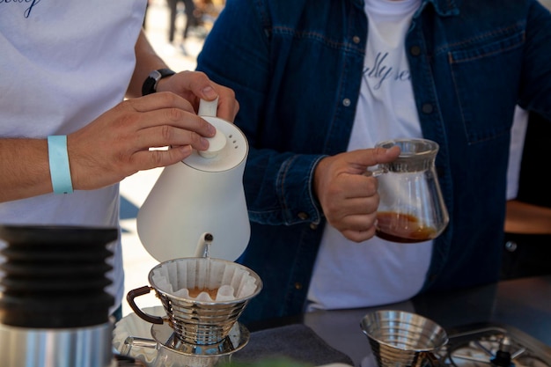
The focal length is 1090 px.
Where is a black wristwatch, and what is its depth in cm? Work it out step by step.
Location: (155, 80)
Endpoints: (142, 92), (169, 69)
Apparent span = √((169 - 142)² + (92 - 69)²) = 35 px
Real span ≈ 4.7 cm
Distance = focal length · real span / apparent span = 1090 · 4.7 / 35 = 146.4 cm
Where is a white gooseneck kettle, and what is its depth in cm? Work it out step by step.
Location: (200, 200)
Endpoints: (173, 258), (235, 126)
Apparent span = √((235 - 173)² + (258 - 126)²) = 146 px
Real span ≈ 15.7 cm
Distance = focal length · real span / apparent span = 1090 · 15.7 / 146 = 117.2 cm
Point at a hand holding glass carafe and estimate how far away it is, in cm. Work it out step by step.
Location: (410, 194)
Endpoints: (409, 139), (410, 242)
Apparent span = √((410 - 409)² + (242 - 139)²) = 103 px
Real span ≈ 13.0 cm
Distance = focal length · real span / apparent span = 1090 · 13.0 / 103 = 137.6 cm
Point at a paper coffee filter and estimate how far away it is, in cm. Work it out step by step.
Location: (203, 279)
Endpoints: (150, 275), (257, 284)
Apparent span = √((257 - 150)² + (284 - 275)²) = 107 px
Real span ≈ 10.6 cm
Distance = focal length · real span / apparent span = 1090 · 10.6 / 107 = 108.0 cm
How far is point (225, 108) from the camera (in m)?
1.301
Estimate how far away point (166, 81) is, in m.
1.386
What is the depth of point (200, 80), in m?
1.315
